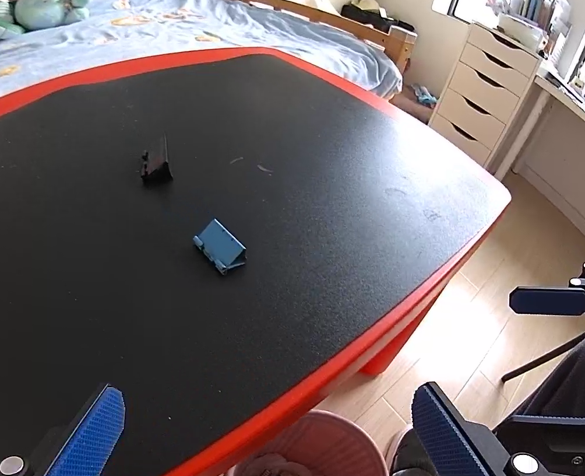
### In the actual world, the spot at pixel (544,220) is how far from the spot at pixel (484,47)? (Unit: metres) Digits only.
0.877

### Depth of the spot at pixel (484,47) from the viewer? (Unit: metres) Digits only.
1.225

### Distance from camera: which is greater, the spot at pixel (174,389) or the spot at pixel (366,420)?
spot at pixel (366,420)

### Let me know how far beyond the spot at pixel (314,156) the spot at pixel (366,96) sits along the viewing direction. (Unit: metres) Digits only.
0.172

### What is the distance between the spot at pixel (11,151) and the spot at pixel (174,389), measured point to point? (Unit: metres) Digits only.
0.294

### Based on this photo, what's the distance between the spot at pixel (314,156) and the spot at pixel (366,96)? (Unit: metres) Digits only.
0.239

